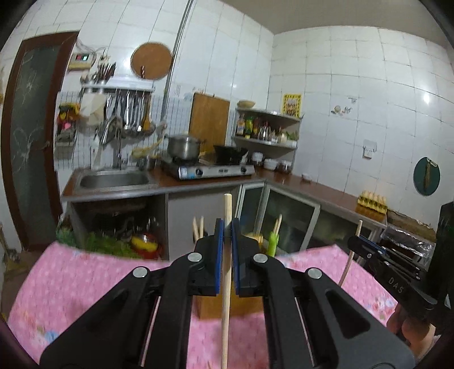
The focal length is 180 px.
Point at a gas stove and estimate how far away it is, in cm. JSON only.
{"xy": [205, 168], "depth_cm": 117.9}
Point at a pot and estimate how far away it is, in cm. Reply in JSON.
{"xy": [183, 146], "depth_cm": 118.0}
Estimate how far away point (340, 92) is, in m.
1.386
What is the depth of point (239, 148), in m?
1.464
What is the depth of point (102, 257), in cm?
36.0
